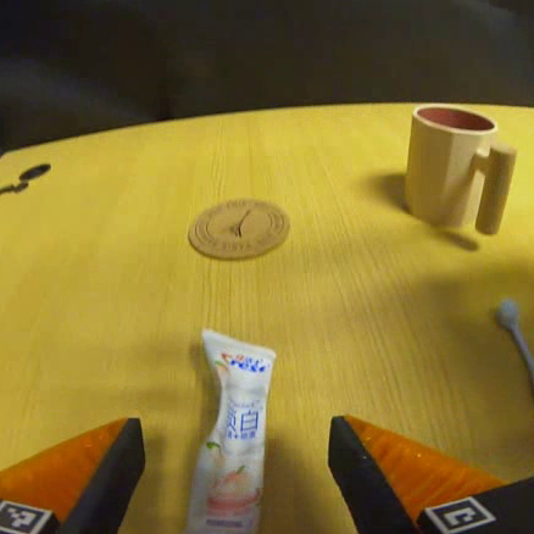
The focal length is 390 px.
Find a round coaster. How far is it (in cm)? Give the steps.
Location: (238, 229)
Edge pixels: (189, 229), (288, 229)
Apparent size = 288 - 189 = 99 px
Real size ≈ 8.9 cm
Distance = focal length * real size / apparent size = 390 * 8.9 / 99 = 35.1 cm
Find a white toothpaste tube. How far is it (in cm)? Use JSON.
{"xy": [227, 479], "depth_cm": 14.7}
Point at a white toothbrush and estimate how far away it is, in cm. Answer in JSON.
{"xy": [504, 318], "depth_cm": 22.3}
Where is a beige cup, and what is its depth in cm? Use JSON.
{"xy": [460, 156], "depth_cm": 26.3}
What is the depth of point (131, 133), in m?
0.571
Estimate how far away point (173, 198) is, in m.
0.403
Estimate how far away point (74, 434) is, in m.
0.203
